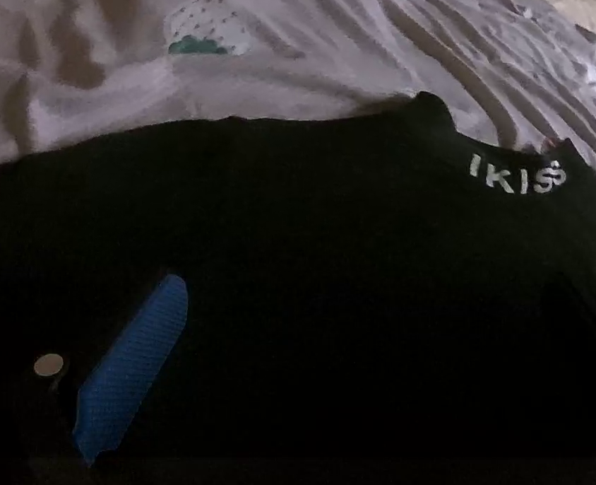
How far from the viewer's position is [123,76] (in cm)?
19.9

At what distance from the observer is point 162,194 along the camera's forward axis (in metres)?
0.184

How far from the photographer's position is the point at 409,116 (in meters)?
0.243

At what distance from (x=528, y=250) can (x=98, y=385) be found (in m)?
0.235

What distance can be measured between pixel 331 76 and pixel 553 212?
0.172m

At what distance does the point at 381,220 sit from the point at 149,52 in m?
0.162

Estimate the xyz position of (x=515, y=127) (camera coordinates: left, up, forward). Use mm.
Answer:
(-162, 82, 288)

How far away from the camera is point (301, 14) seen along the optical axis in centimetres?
29.1

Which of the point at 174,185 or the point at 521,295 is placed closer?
the point at 174,185

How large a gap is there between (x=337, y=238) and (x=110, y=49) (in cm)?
17.0

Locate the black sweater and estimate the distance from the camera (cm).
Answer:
[291, 271], 18.2 cm

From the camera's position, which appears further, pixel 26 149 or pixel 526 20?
pixel 526 20

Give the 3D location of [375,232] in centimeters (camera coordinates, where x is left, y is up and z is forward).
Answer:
(-3.7, 0.4, 20.6)

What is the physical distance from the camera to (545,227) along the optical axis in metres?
0.246

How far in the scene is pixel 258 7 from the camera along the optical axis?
27.6 centimetres

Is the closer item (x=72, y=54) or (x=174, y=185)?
(x=174, y=185)

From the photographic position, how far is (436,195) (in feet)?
0.756

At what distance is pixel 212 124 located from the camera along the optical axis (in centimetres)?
20.6
